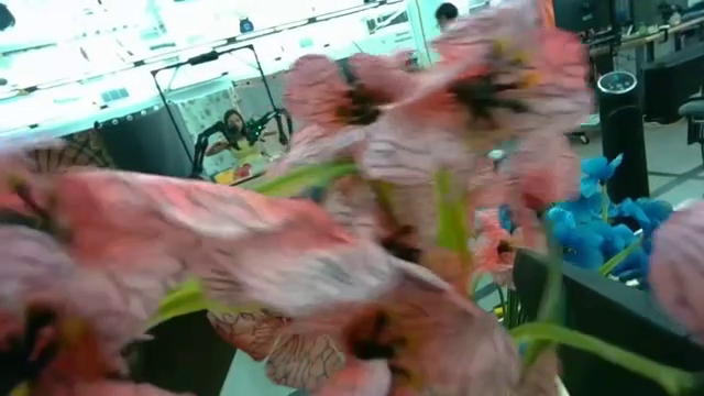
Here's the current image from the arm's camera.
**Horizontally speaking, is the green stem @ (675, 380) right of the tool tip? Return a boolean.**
true

